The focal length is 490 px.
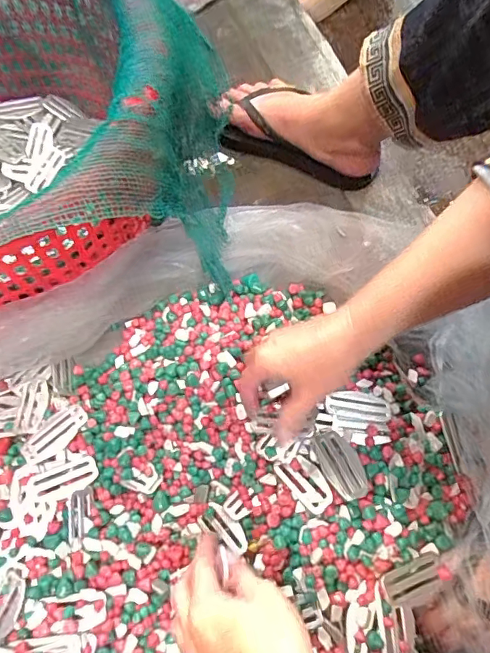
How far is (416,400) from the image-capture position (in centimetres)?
47.2

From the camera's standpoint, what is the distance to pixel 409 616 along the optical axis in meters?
0.379

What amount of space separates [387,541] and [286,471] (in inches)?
3.85

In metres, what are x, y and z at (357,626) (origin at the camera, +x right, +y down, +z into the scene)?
(0.088, 0.236, 0.382)

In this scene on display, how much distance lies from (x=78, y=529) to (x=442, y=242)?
384 mm

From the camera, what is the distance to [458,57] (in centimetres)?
37.4

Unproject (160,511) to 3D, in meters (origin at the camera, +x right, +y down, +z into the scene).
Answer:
(-0.078, 0.172, 0.453)

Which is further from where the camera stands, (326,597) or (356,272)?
(356,272)

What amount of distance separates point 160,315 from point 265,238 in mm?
142

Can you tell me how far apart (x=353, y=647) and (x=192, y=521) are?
0.538 feet

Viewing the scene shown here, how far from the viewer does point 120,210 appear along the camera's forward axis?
37.3cm

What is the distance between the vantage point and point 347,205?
576 mm

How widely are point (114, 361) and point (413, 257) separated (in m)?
0.308

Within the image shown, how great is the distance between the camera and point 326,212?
0.542m

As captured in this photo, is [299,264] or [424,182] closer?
[299,264]

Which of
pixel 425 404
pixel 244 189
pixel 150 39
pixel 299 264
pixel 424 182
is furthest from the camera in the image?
pixel 424 182

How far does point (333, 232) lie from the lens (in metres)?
0.517

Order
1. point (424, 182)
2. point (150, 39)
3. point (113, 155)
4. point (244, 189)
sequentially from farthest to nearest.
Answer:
point (424, 182), point (244, 189), point (150, 39), point (113, 155)

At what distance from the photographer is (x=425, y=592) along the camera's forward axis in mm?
381

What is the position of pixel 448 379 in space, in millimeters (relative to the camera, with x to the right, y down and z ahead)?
(185, 48, 443)

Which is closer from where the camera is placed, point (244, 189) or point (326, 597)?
point (326, 597)

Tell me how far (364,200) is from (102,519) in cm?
44.7

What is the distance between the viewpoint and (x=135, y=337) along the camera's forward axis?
0.514 meters
